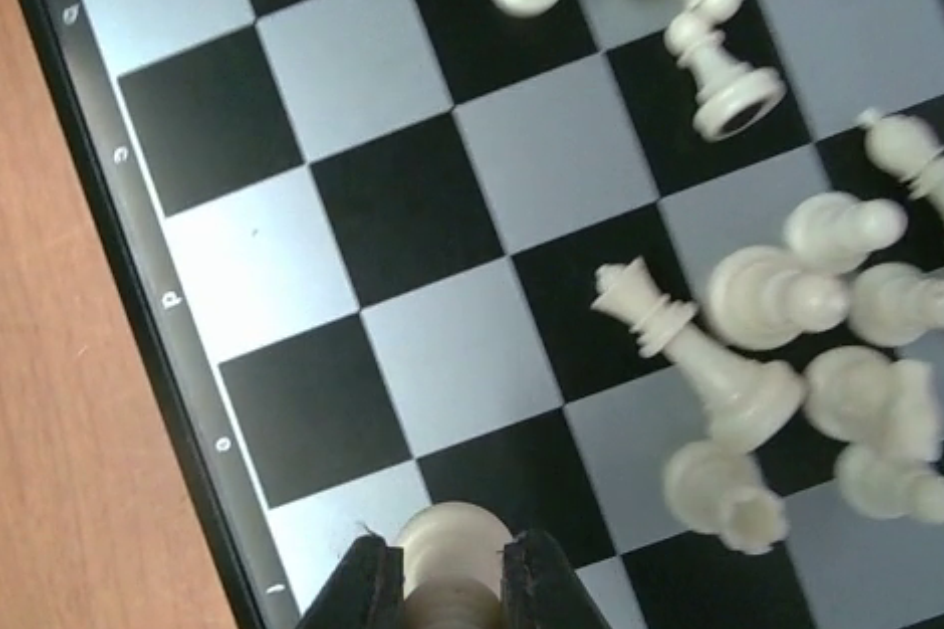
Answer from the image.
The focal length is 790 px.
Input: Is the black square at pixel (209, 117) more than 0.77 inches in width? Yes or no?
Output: yes
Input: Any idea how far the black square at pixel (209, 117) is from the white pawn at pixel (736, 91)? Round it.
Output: 4 inches
